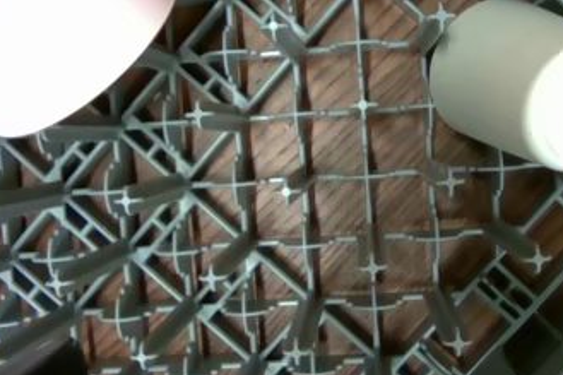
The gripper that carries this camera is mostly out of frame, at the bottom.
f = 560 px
Relative to the hand, does the grey dish rack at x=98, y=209 fall on the left or right?
=> left
Quick check: fingertips to the grey dish rack, along the approach axis, how far? A rough figure will do.
=> approx. 23 cm
